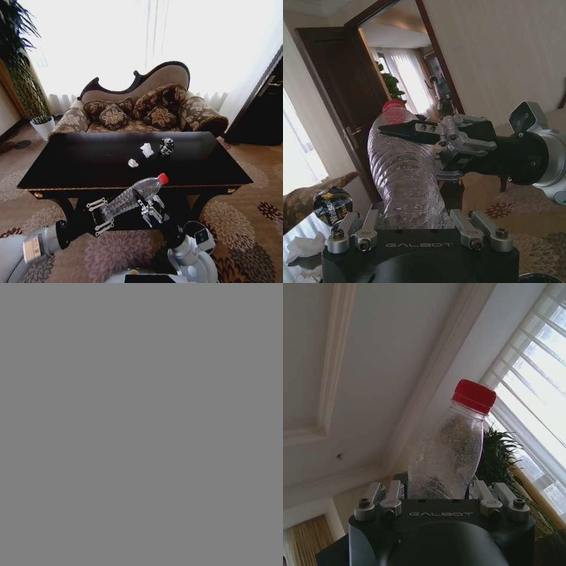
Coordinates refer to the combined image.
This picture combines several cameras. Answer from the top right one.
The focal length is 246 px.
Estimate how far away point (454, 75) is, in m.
2.445
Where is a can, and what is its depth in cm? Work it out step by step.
Pixel: (333, 205)
Endpoints: (318, 218), (346, 191)
Size in the image = √((346 − 318)² + (218 − 191)²) = 39 px
Real size ≈ 9.7 cm
Depth = focal length × real size ÷ size in the image = 246 × 9.7 ÷ 39 = 61.2 cm
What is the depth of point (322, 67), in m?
2.285
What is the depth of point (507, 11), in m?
2.068
